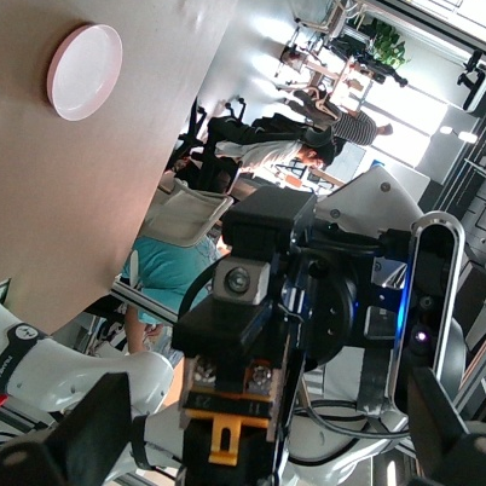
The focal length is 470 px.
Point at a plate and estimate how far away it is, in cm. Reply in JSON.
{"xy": [85, 69], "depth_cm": 84.6}
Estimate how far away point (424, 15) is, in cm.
130.0
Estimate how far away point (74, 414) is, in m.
0.122
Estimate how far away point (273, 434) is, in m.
0.177
